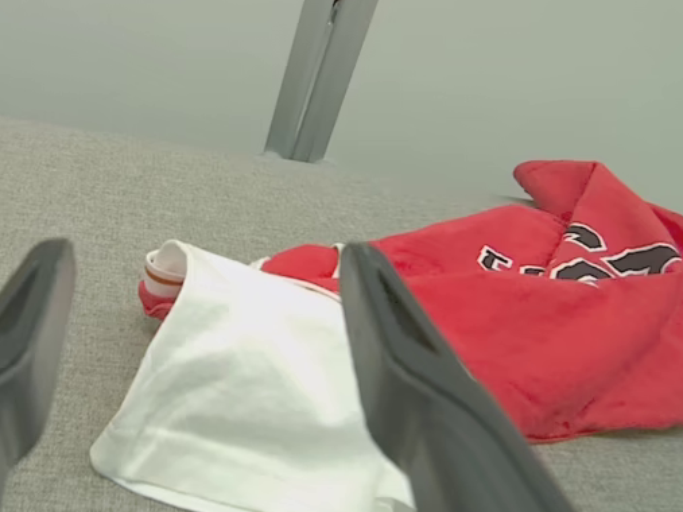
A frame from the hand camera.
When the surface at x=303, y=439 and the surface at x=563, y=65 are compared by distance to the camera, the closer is the surface at x=303, y=439.
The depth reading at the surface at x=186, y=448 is 8.5 inches.
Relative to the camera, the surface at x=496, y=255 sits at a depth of 15.0 inches.
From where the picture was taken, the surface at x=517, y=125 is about 32.9 inches away.
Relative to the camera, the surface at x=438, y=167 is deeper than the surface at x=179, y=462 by 24.9 inches.
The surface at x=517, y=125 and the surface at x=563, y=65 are 3.2 inches apart.
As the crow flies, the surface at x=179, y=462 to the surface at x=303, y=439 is 1.7 inches.
